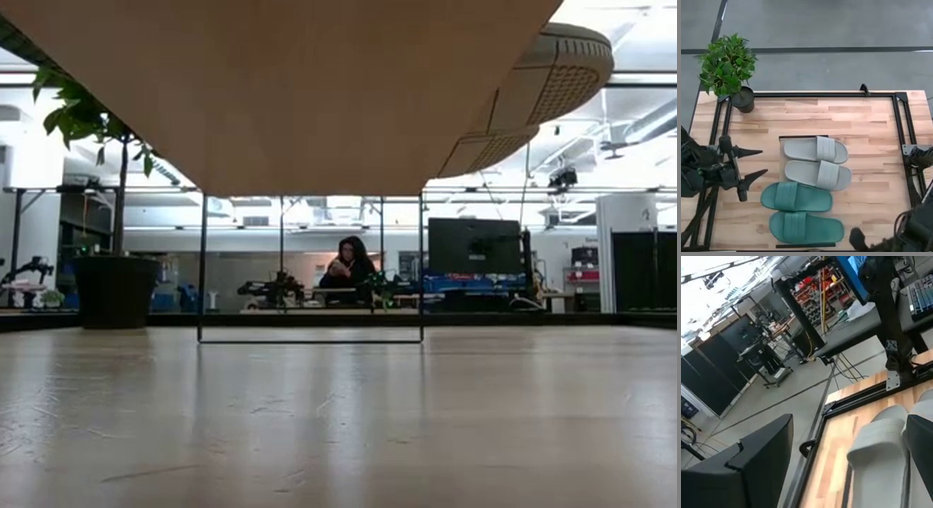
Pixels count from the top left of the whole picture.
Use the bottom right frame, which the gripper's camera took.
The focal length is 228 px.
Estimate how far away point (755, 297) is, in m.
5.326
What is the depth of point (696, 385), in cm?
510.2
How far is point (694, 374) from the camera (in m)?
5.088
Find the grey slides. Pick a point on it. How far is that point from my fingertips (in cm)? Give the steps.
Where the fingertips would meet: at (850, 423), depth ≈ 11.0 cm
Grey slides: at (884, 445), depth ≈ 35.7 cm
Forward = object depth − fingertip depth = 35.7 − 11.0 = 24.7 cm
Right of the fingertips ≈ 7.6 cm
Down from the fingertips ≈ 7.8 cm
Distance = √(forward² + right² + down²) = √(24.7² + 7.6² + 7.8²) = 27.0 cm
